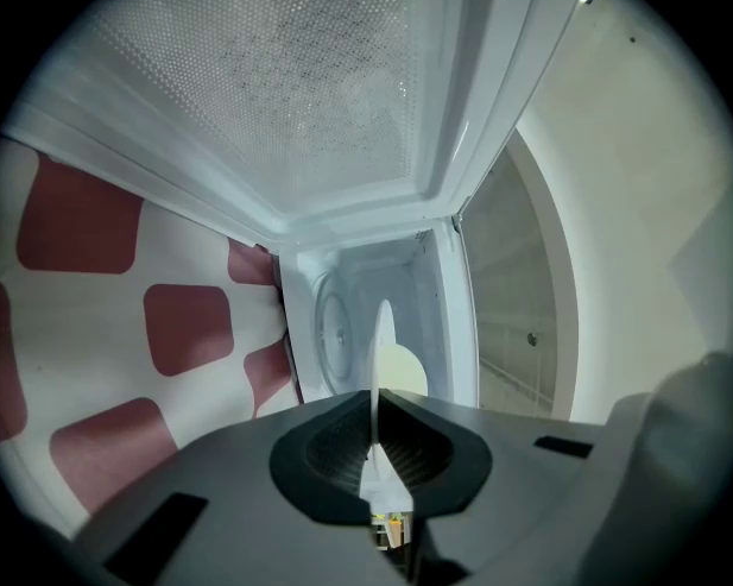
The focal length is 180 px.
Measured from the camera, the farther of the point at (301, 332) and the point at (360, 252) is the point at (360, 252).
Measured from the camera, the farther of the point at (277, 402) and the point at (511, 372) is the point at (511, 372).
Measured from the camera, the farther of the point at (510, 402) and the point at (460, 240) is the point at (510, 402).
